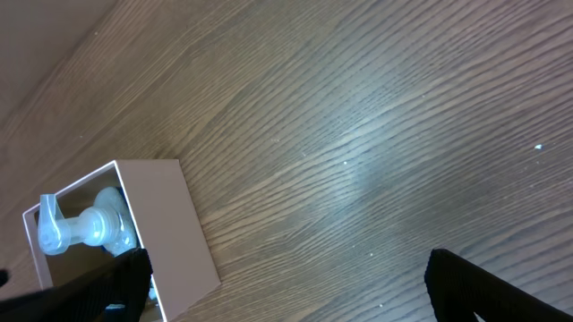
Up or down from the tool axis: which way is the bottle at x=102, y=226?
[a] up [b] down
b

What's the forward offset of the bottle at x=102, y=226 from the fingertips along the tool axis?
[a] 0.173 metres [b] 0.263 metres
a

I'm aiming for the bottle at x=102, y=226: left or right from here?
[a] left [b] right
a

